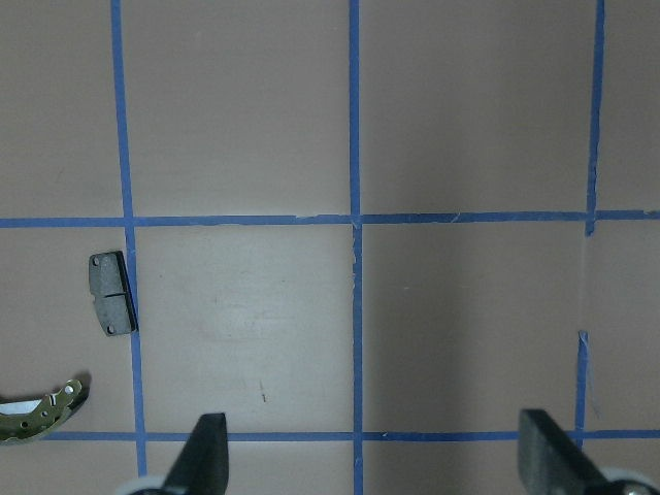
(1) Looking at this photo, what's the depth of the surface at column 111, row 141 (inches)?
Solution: The z-distance from the camera to the surface at column 111, row 141 is 19.5 in.
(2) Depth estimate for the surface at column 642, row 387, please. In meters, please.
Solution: In camera coordinates, the surface at column 642, row 387 has a depth of 0.514 m.
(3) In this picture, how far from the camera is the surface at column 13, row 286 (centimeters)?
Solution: The depth of the surface at column 13, row 286 is 51.3 cm.
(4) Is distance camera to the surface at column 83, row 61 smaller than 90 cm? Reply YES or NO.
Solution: YES
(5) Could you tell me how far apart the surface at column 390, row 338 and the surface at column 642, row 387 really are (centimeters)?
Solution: Straight-line distance, the surface at column 390, row 338 to the surface at column 642, row 387: 27.8 cm.
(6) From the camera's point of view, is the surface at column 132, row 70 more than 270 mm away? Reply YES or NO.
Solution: YES
